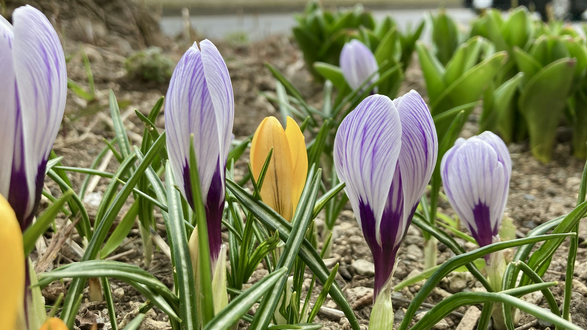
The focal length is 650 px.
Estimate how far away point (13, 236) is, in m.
0.12
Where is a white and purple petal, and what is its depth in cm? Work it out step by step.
Location: (37, 97)
Opposite edges: (26, 225), (37, 10)
Apparent size = √((37 - 26)² + (225 - 10)²) = 215 px
True size ≈ 4.9 cm
Depth = focal length · true size / apparent size = 650 · 4.9 / 215 = 14.8 cm
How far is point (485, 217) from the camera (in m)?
0.21
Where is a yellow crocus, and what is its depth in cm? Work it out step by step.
Location: (280, 164)
Opposite edges: (274, 117), (288, 220)
Apparent size = √((288 - 274)² + (220 - 117)²) = 104 px
True size ≈ 3.2 cm
Depth = focal length · true size / apparent size = 650 · 3.2 / 104 = 20.0 cm
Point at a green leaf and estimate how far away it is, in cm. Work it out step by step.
Location: (202, 234)
Opposite edges: (191, 135), (209, 320)
Apparent size = √((209 - 191)² + (320 - 135)²) = 186 px
True size ≈ 4.3 cm
Depth = focal length · true size / apparent size = 650 · 4.3 / 186 = 15.0 cm
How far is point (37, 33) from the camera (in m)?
0.14
